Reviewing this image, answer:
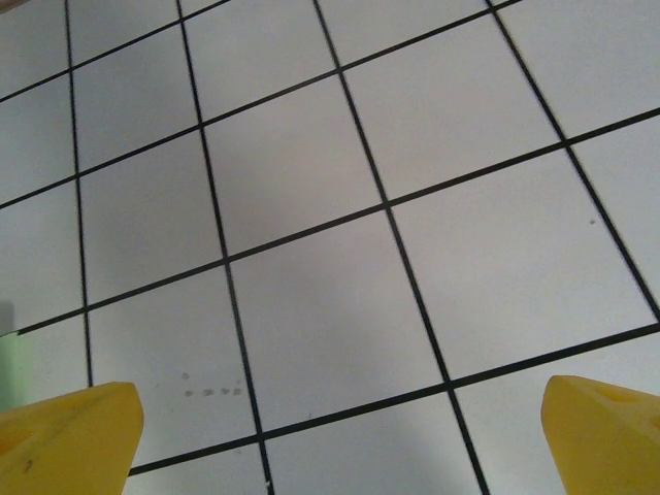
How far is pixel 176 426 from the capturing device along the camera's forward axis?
22.3 centimetres

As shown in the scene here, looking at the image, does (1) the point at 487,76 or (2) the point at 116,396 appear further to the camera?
(1) the point at 487,76

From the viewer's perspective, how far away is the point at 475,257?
21.1 centimetres

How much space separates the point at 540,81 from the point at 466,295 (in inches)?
5.14

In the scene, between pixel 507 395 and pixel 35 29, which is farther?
pixel 35 29

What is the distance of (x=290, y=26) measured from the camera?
282 mm

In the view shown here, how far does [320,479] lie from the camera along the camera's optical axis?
19.9cm

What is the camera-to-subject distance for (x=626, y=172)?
8.07 inches

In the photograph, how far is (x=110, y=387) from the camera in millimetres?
87

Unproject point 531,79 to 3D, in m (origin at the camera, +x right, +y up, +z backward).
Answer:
(0.115, 0.098, -0.230)

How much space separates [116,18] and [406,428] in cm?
37.1

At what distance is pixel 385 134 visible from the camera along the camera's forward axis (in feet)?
0.795

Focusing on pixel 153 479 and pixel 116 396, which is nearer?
pixel 116 396

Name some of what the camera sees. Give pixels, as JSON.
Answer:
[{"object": "paper", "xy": [7, 361]}]

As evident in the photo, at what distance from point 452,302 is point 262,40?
220mm

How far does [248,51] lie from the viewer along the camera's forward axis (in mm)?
285

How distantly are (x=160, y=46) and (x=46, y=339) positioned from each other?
223 mm

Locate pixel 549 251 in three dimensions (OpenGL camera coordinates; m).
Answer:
(0.110, 0.000, -0.203)
